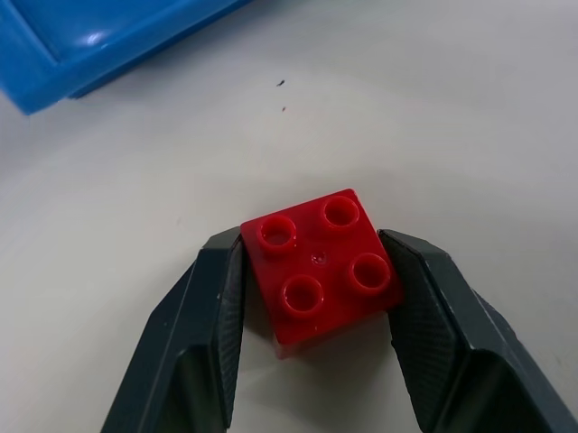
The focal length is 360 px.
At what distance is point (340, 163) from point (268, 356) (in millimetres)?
61

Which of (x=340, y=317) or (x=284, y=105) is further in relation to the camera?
(x=284, y=105)

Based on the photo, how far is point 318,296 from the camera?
0.265 feet

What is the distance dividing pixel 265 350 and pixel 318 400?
18 mm

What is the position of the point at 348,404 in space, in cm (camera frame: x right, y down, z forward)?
(1.5, 4.6, 8.5)

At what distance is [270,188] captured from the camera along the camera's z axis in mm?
108

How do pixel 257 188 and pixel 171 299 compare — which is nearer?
pixel 171 299

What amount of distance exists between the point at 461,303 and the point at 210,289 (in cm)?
4.8

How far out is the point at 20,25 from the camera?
3.64 inches

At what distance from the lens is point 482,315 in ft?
0.21

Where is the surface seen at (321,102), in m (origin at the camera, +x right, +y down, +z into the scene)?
(0.012, -0.040, 0.125)

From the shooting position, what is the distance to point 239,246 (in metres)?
0.09

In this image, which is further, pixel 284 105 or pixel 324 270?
pixel 284 105

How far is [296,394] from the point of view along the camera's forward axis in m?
0.09

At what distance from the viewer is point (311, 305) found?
0.08 meters

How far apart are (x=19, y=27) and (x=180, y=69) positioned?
0.170ft

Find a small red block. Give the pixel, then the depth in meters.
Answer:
(320, 268), 0.086 meters

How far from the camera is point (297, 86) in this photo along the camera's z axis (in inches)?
5.05
